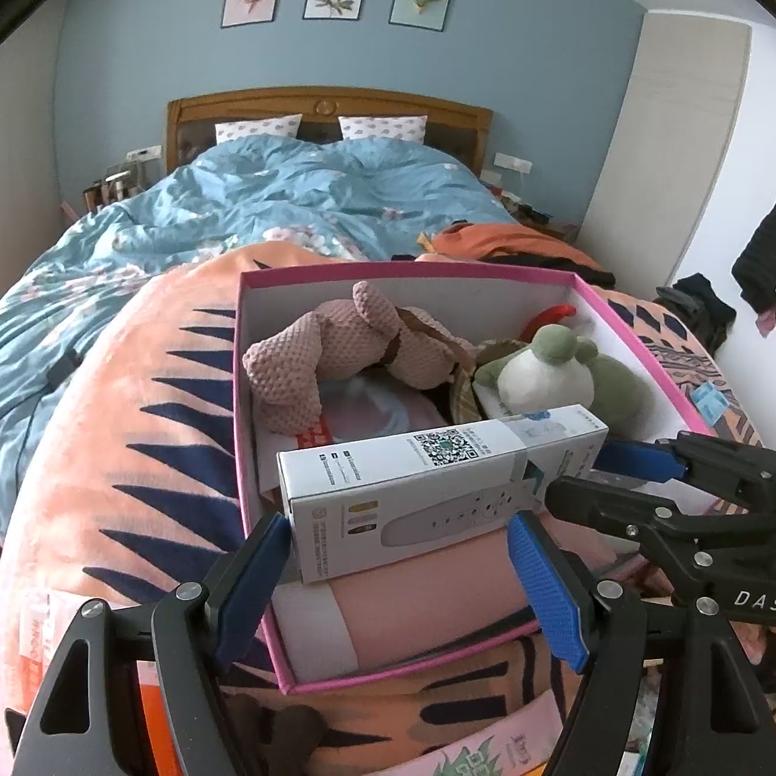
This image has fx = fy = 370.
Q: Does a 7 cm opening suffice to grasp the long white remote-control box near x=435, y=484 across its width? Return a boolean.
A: true
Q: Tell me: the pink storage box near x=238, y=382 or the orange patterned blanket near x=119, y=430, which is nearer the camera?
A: pink storage box
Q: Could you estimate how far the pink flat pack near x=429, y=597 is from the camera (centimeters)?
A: 12.5
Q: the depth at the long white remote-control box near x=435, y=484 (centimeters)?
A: 12.0
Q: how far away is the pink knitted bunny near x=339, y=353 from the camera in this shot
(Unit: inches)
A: 8.9
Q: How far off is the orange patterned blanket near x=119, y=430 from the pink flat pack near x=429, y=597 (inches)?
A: 11.0
